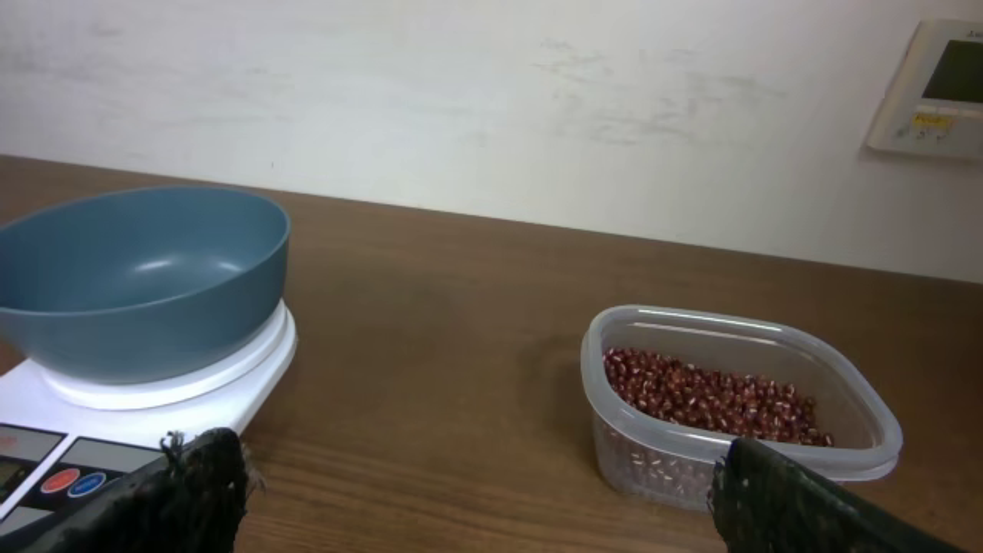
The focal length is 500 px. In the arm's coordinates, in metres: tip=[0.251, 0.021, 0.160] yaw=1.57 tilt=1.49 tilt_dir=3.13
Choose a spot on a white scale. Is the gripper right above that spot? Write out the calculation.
White scale: pixel (128, 413)
Going straight down, the gripper lands: below the picture
Error right in the picture: about -0.195 m
Error up in the picture: about 0.141 m
Picture right, in the arm's axes = (cos(yaw), sin(yaw)) = (cos(1.57), sin(1.57)) = (0.001, 1.000)
Picture up, in the arm's axes = (-sin(yaw), cos(yaw)) = (-1.000, 0.001)
Move = error right * picture right + error up * picture up = -0.195 * (0.001, 1.000) + 0.141 * (-1.000, 0.001) = (-0.141, -0.195) m
Target = tip + move = (0.251, 0.021) + (-0.141, -0.195) = (0.110, -0.174) m
Distance to move = sqrt((-0.141)^2 + (-0.195)^2) = 0.241 m
Lined up (within 0.02 m)? 0.241 >= 0.02, so no
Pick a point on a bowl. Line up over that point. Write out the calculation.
Bowl: pixel (145, 269)
Going straight down, the gripper lands: below the picture
Error right in the picture: about -0.246 m
Error up in the picture: about 0.255 m
Picture right, in the arm's axes = (cos(yaw), sin(yaw)) = (cos(1.57), sin(1.57)) = (0.001, 1.000)
Picture up, in the arm's axes = (-sin(yaw), cos(yaw)) = (-1.000, 0.001)
Move = error right * picture right + error up * picture up = -0.246 * (0.001, 1.000) + 0.255 * (-1.000, 0.001) = (-0.255, -0.246) m
Target = tip + move = (0.251, 0.021) + (-0.255, -0.246) = (-0.004, -0.225) m
Distance to move = sqrt((-0.255)^2 + (-0.246)^2) = 0.354 m
Already lined up (within 0.02 m)? 0.354 >= 0.02, so no
